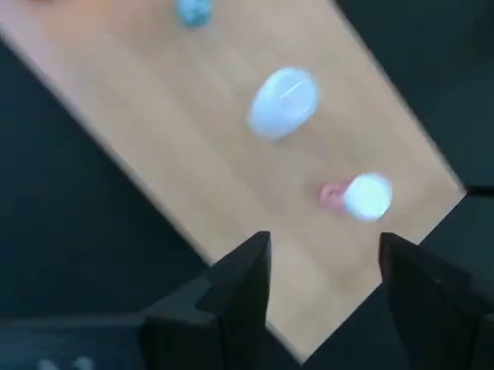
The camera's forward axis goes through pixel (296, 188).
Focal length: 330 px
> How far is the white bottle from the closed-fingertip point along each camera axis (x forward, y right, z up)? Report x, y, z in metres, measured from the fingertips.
(0.073, -0.017, 0.065)
